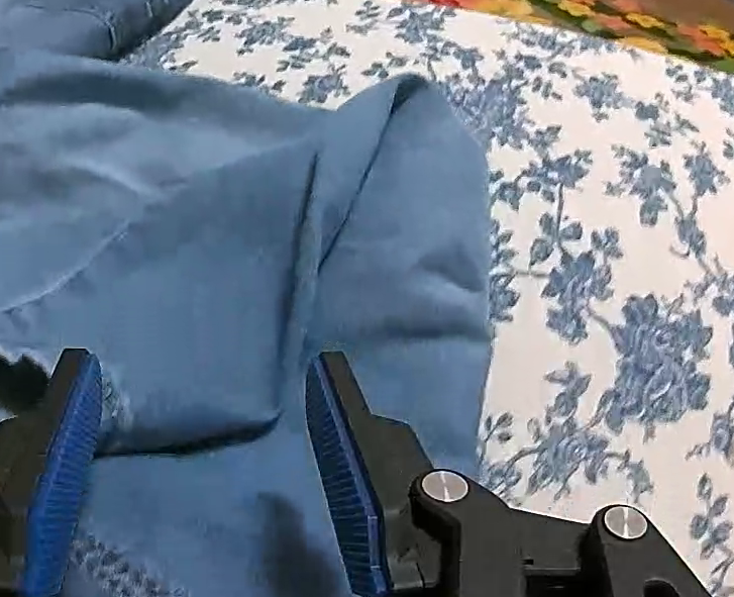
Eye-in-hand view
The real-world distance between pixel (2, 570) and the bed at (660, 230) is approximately 327mm.
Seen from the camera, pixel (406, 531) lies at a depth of 85mm.
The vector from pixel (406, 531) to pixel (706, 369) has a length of 228mm.
